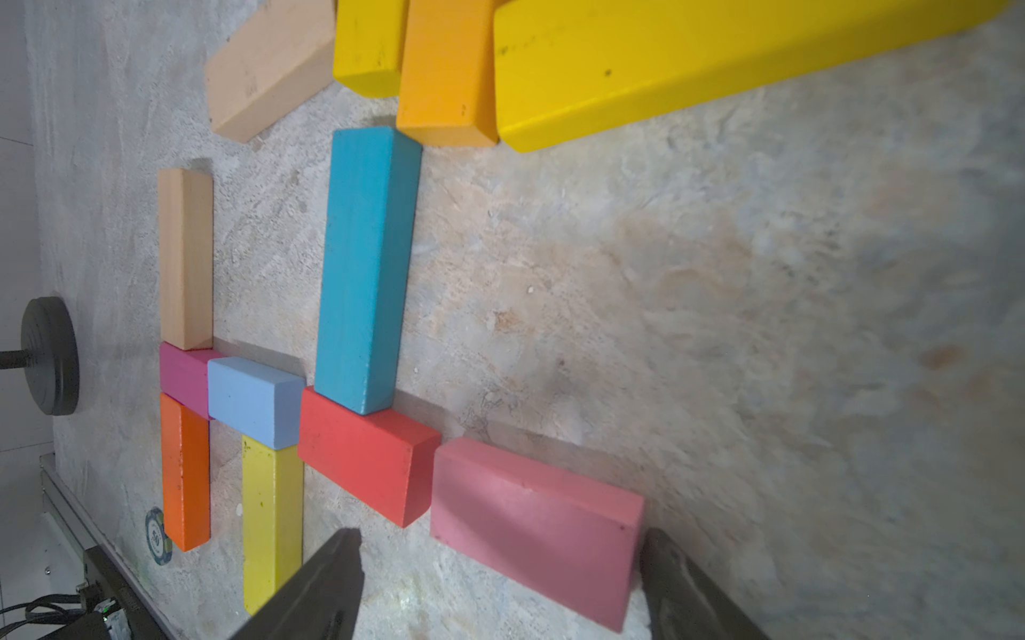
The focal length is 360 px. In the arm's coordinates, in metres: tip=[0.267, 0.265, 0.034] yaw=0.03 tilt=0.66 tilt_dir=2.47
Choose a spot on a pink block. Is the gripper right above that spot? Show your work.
Pink block: pixel (533, 532)
Spot straight below the gripper: (510, 532)
Gap right in the picture ≈ 0.007 m
Gap up in the picture ≈ 0.002 m
Picture right, in the arm's axes = (cos(yaw), sin(yaw)) = (cos(0.03), sin(0.03)) = (1.000, 0.030)
Picture up, in the arm's axes = (-sin(yaw), cos(yaw)) = (-0.030, 1.000)
Move = gap right × picture right + gap up × picture up = 0.007 × (1.000, 0.030) + 0.002 × (-0.030, 1.000) = (0.007, 0.002) m
Target = tip + move = (0.267, 0.265) + (0.007, 0.002) = (0.274, 0.267) m
Distance to move = √(0.007² + 0.002²) = 0.007 m
Lined up (within 0.02 m)? 0.007 < 0.02, so yes
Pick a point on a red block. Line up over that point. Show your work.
Red block: pixel (361, 448)
Spot straight below the gripper: (510, 532)
Gap right in the picture ≈ -0.061 m
Gap up in the picture ≈ 0.011 m
Picture right, in the arm's axes = (cos(yaw), sin(yaw)) = (cos(0.03), sin(0.03)) = (1.000, 0.030)
Picture up, in the arm's axes = (-sin(yaw), cos(yaw)) = (-0.030, 1.000)
Move = gap right × picture right + gap up × picture up = -0.061 × (1.000, 0.030) + 0.011 × (-0.030, 1.000) = (-0.061, 0.009) m
Target = tip + move = (0.267, 0.265) + (-0.061, 0.009) = (0.206, 0.274) m
Distance to move = √((-0.061)² + 0.009²) = 0.062 m
Lined up to begin with (within 0.02 m)? 0.062 ≥ 0.02, so no
